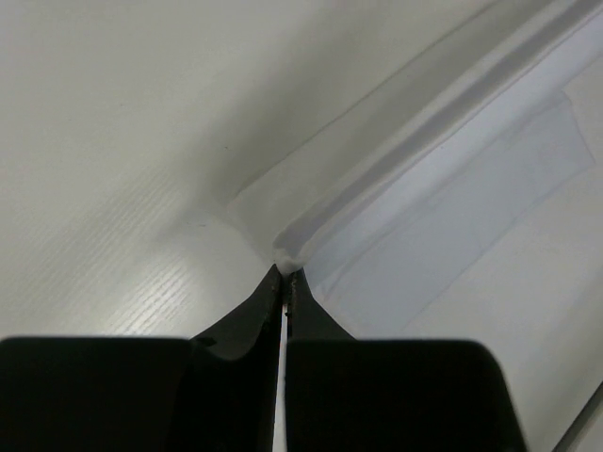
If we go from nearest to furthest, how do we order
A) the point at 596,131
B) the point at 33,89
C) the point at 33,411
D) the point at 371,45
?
the point at 33,411 < the point at 33,89 < the point at 371,45 < the point at 596,131

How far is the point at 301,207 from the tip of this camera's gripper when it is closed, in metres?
0.160

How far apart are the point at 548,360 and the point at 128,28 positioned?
1.583ft

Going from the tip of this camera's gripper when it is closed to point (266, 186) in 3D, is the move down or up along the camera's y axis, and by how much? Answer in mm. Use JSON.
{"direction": "up", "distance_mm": 51}

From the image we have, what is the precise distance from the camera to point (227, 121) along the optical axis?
0.957 feet

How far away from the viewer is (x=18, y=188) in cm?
26.4

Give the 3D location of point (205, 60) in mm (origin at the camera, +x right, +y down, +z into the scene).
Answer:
(-74, -131, 286)

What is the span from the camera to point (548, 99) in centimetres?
35.0

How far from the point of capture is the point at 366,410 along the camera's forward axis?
30 millimetres

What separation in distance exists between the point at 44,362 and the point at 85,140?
11.25 inches

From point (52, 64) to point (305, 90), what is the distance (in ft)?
0.615

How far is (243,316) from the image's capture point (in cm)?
9.1

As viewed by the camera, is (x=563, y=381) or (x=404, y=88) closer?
(x=404, y=88)

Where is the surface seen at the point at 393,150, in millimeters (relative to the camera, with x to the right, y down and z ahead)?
(78, -67, 313)

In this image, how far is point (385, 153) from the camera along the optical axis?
0.312 meters

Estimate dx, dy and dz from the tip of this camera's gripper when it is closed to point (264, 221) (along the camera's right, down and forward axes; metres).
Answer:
(-0.024, -0.023, 0.152)

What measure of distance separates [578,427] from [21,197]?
1.811 feet

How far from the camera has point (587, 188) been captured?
0.369m

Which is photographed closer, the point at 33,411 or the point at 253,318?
the point at 33,411

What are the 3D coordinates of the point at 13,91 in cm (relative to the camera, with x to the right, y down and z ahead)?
(-20.4, -9.8, 26.0)

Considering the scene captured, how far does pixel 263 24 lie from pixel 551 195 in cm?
31.3

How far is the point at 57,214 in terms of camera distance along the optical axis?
0.270m

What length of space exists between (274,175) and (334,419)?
279mm

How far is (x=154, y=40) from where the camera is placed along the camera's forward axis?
27.8 centimetres

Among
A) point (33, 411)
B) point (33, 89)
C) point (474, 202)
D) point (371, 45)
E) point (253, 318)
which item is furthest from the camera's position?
point (474, 202)

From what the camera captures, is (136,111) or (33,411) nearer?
(33,411)

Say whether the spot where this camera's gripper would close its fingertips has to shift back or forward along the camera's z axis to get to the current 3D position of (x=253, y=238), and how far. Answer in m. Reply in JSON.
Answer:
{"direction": "forward", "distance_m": 0.151}
